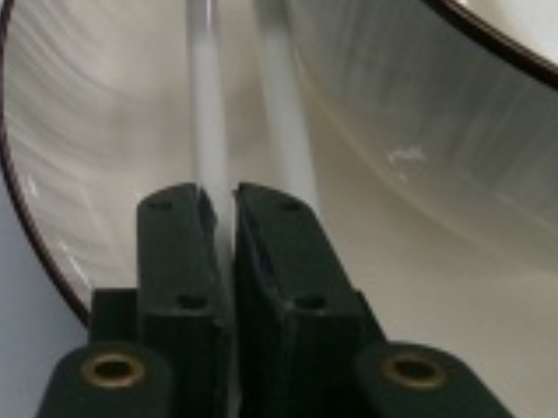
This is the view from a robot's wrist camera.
| nearer of pixel column 405, row 40 and the plate at column 100, row 86 | pixel column 405, row 40 |
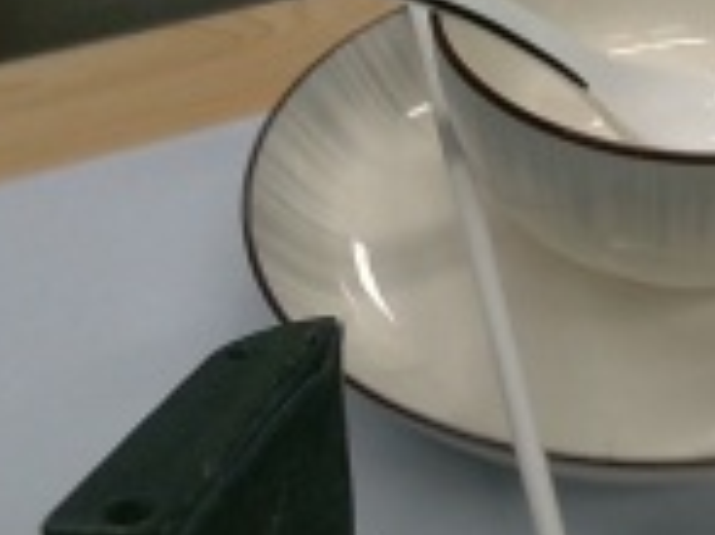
| nearer of pixel column 697, row 231 and pixel column 411, row 99 | pixel column 697, row 231 |
